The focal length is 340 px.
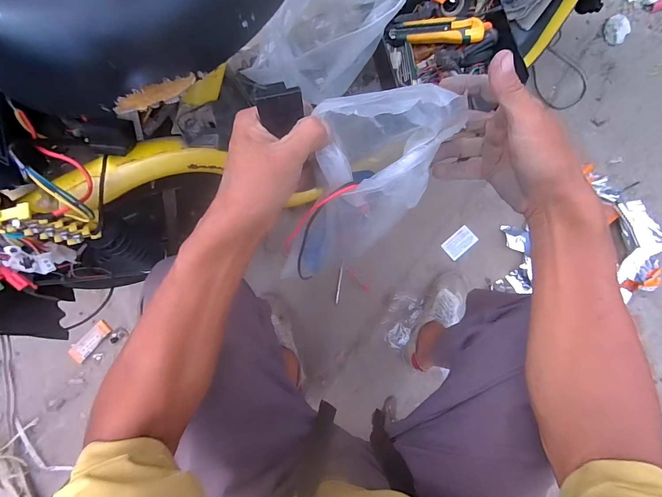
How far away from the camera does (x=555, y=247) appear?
0.288 m

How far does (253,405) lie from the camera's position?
0.455m

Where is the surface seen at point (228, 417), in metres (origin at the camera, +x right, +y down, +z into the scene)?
(-0.130, 0.217, 0.443)

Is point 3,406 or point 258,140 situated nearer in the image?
point 258,140

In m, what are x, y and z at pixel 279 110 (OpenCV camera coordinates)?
(-0.039, -0.105, 0.255)

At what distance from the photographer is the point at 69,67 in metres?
0.248

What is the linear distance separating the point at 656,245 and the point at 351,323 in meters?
0.732

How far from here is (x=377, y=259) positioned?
0.861 meters

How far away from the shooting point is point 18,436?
0.860 m

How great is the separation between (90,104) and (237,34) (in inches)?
5.17

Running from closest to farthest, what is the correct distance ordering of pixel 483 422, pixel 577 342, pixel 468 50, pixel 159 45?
pixel 159 45, pixel 577 342, pixel 483 422, pixel 468 50

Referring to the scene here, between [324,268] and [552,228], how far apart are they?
255 mm

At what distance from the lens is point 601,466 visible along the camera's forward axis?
10.88 inches

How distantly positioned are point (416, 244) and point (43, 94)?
767 mm

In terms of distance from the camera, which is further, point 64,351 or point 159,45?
point 64,351

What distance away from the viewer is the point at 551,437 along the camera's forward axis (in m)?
0.312

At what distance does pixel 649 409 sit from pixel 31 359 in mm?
1218

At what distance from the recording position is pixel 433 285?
846mm

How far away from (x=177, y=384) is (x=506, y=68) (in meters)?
0.389

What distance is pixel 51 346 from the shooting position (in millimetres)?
902

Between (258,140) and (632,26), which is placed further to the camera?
(632,26)

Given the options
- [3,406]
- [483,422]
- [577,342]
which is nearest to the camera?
[577,342]

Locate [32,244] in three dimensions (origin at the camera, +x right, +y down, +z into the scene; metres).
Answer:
(-0.305, -0.004, 0.359)
